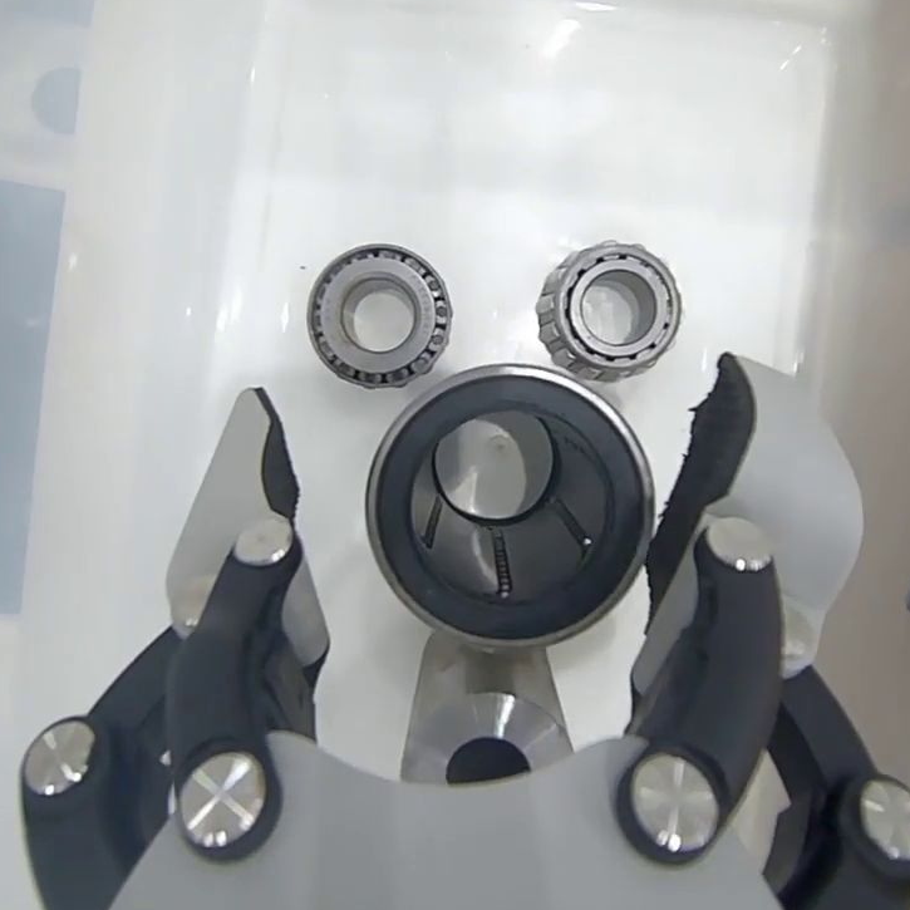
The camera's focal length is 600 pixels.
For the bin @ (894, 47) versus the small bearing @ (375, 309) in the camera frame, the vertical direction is up.
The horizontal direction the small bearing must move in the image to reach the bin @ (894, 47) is right.
